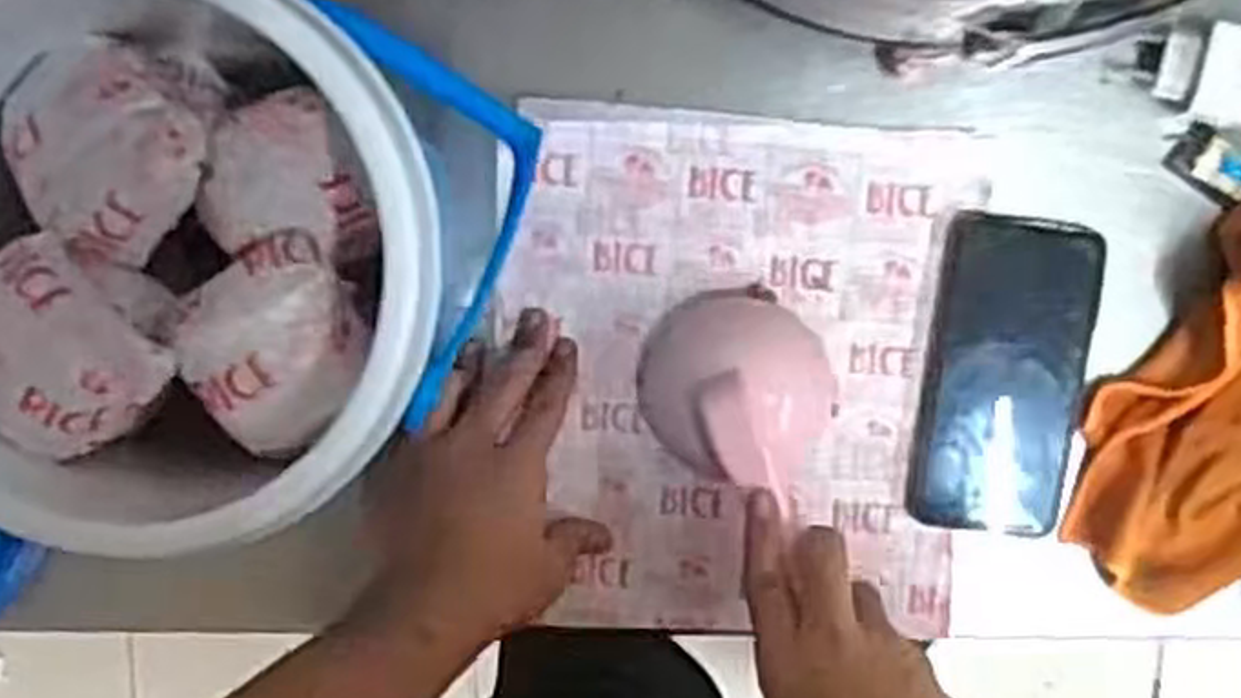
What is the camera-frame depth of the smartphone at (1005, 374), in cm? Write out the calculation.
Edge pixels: (1035, 219), (982, 533)
True span parallel to the image plane ≈ 16.8 cm
Span in the image = √((1035 - 982)² + (533 - 219)²) = 318 px
Focal length ≈ 1350 px
Depth = focal length × true span / span in the image = 1350 × 16.8 / 318 = 71.3 cm
